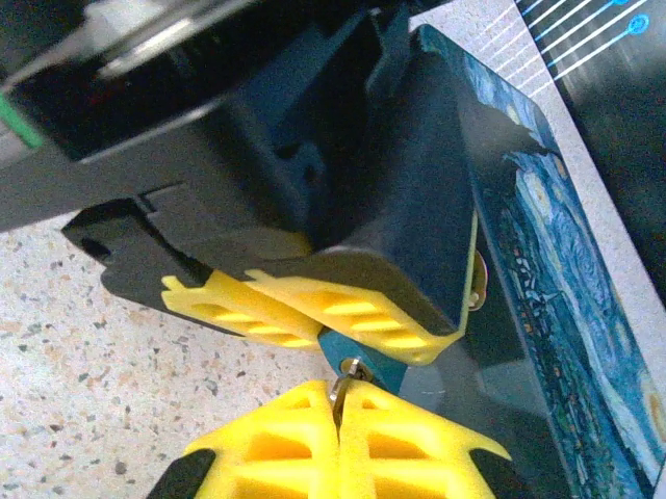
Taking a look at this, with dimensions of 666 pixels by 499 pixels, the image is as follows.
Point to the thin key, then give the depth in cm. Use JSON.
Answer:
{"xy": [340, 390], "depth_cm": 8.5}

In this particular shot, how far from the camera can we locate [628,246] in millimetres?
434

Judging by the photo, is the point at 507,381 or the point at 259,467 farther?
the point at 507,381

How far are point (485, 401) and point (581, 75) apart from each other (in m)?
0.49

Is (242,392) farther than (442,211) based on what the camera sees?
Yes

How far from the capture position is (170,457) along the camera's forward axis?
0.442 ft

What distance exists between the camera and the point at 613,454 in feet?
0.43

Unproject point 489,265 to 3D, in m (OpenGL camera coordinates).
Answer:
(0.045, -0.004, -0.119)

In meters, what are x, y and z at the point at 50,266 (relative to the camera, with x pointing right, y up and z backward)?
(-0.094, -0.004, -0.133)

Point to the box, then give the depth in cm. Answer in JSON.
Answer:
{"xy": [562, 260], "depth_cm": 15.7}

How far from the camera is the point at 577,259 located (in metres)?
0.17

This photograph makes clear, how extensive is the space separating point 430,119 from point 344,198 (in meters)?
0.03

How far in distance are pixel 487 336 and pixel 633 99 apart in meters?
0.46

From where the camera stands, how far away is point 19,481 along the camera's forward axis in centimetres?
11.3

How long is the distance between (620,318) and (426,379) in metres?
0.11

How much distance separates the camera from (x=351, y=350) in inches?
3.52

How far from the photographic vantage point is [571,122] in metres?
0.46

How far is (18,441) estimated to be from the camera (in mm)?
115

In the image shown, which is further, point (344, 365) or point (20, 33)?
point (344, 365)
